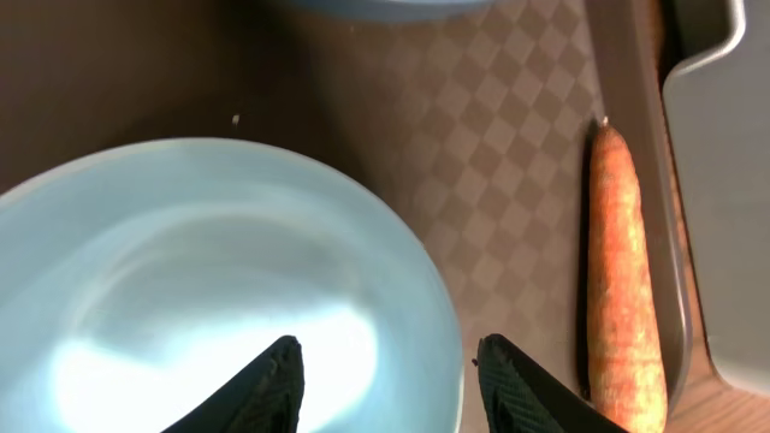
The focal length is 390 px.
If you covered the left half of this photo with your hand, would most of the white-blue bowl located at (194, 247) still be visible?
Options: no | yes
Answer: no
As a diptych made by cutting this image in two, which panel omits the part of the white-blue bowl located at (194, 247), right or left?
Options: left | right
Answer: right
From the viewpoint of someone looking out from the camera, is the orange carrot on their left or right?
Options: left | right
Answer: right
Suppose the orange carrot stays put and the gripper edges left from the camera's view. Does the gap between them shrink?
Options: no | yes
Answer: no
